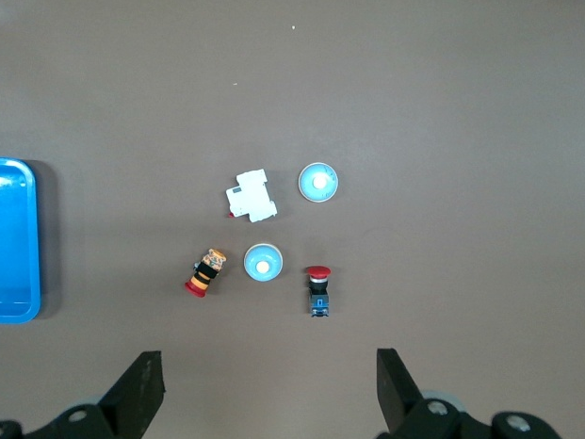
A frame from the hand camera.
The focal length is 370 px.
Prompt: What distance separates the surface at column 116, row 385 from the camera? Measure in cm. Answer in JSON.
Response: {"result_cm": 12.0}

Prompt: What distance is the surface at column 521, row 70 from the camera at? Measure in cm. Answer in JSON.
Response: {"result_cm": 59.6}

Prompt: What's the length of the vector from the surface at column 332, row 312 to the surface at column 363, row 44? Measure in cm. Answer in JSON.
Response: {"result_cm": 44.5}

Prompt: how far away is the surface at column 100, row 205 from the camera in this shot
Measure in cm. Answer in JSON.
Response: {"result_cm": 59.6}

